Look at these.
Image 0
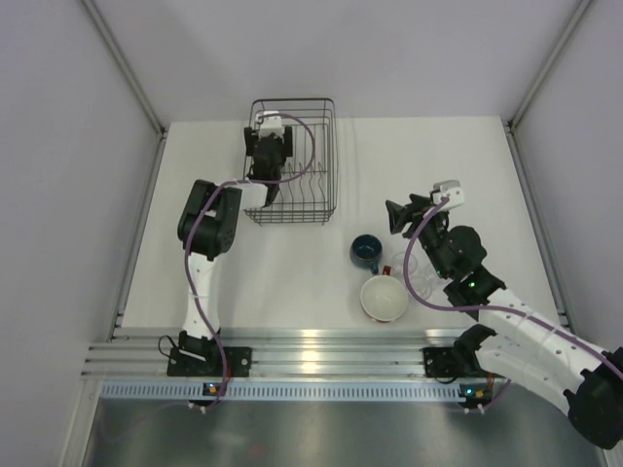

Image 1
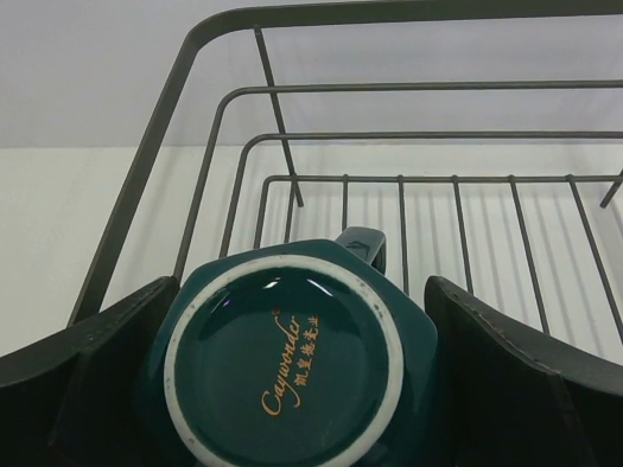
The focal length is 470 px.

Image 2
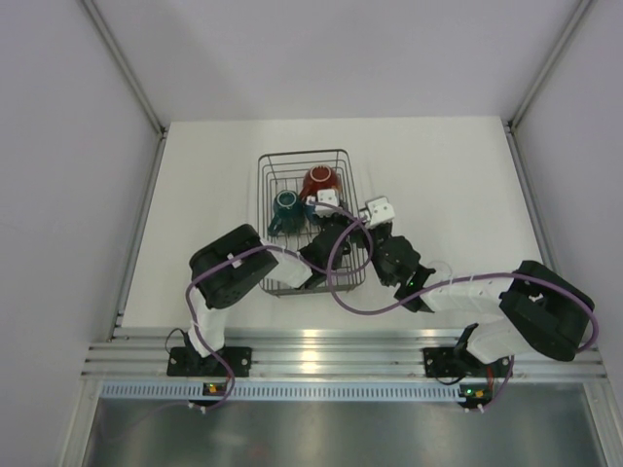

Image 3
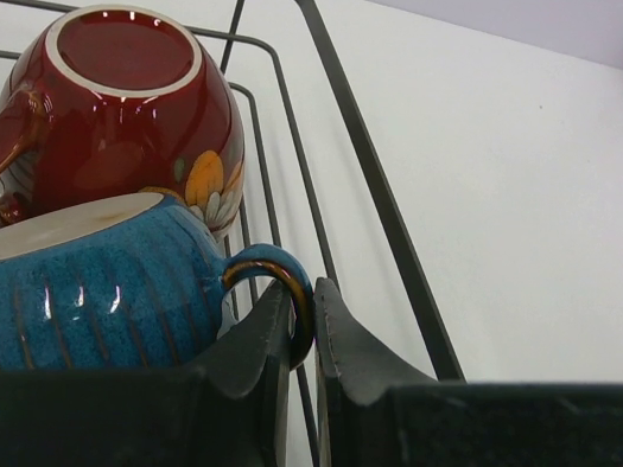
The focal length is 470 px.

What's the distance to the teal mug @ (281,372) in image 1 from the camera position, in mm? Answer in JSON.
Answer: {"answer_mm": 89}
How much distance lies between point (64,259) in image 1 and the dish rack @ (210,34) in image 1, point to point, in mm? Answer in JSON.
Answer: {"answer_mm": 163}
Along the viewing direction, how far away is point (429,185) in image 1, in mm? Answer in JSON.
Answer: {"answer_mm": 283}
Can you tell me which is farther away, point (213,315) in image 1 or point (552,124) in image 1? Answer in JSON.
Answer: {"answer": "point (552,124) in image 1"}
